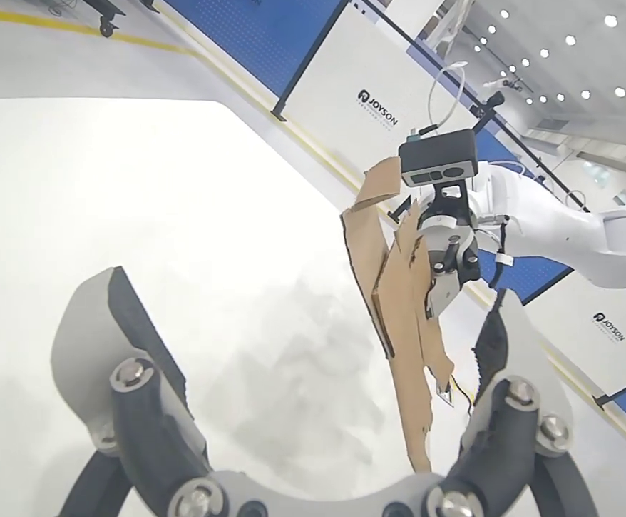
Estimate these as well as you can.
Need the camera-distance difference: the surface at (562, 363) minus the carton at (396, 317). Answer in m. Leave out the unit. 2.95
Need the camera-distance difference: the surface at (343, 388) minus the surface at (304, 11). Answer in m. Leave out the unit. -2.41
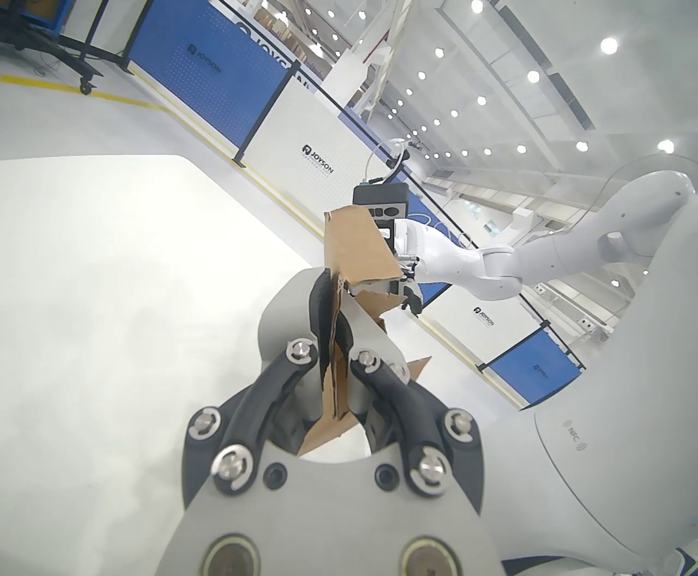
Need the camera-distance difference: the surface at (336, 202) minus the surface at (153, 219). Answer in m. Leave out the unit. 2.65
